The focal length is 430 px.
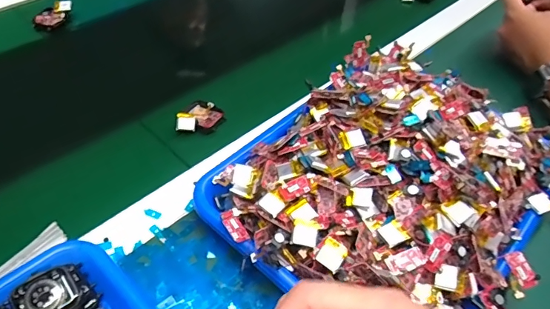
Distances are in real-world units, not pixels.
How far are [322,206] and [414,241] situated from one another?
7.7 cm

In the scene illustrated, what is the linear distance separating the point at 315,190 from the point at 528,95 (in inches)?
14.22

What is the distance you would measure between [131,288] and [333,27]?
1178 mm

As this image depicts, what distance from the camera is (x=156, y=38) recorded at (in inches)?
47.13

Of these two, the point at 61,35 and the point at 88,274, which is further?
the point at 61,35

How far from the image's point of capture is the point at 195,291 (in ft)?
1.157

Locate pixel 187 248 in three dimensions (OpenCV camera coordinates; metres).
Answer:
(-0.078, 0.083, 0.377)

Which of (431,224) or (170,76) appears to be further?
(170,76)

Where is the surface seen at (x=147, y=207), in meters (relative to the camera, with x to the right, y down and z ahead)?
(-0.119, 0.050, 0.401)

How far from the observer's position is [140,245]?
0.376m

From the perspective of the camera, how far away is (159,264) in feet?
1.199

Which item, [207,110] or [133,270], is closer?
[133,270]

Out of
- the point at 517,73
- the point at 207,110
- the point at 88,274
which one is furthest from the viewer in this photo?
the point at 517,73

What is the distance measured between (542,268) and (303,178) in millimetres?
260

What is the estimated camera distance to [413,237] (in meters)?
0.335

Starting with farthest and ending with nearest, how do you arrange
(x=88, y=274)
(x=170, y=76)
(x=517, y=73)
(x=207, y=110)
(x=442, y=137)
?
(x=170, y=76) > (x=517, y=73) > (x=207, y=110) > (x=442, y=137) > (x=88, y=274)

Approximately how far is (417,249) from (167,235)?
0.213 metres

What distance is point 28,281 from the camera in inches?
12.02

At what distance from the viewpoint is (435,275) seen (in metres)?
0.330

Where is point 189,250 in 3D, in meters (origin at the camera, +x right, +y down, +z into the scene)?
(-0.076, 0.085, 0.377)

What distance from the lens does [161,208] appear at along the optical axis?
0.403 m

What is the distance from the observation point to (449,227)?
0.341m

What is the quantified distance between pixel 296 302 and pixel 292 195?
0.163 meters
